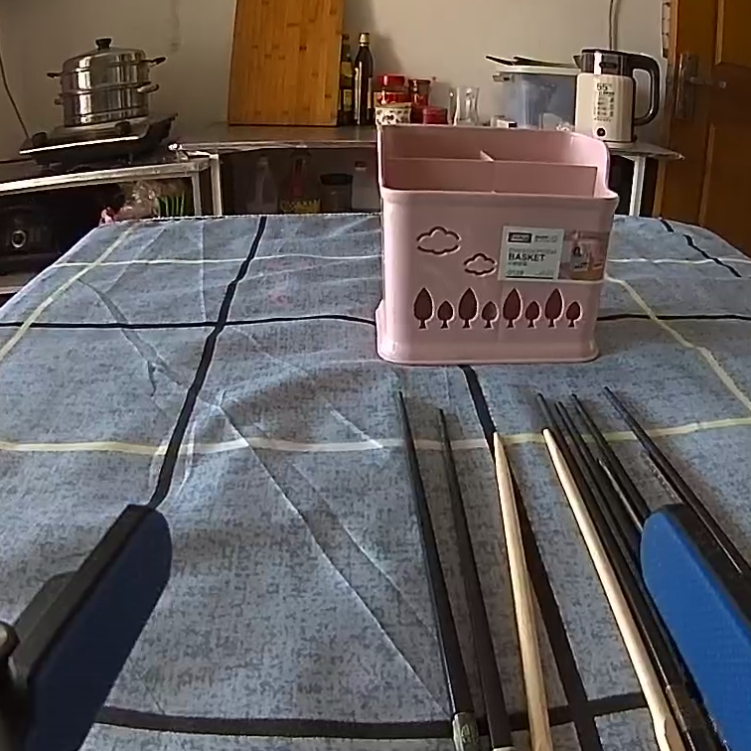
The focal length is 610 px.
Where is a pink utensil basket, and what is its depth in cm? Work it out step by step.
Pixel: (492, 262)
Endpoints: (382, 245), (607, 247)
Apparent size = √((607 - 382)² + (247 - 245)²) = 225 px
Actual size ≈ 13.8 cm
Depth = focal length × actual size / apparent size = 610 × 13.8 / 225 = 37.4 cm
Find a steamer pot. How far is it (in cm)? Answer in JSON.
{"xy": [105, 83], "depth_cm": 125.2}
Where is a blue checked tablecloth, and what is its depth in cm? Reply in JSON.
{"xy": [232, 548], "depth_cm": 22.8}
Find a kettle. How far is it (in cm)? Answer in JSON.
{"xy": [616, 92], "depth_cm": 127.6}
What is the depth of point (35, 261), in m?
1.350
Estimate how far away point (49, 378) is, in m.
0.342
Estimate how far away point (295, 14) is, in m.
1.491
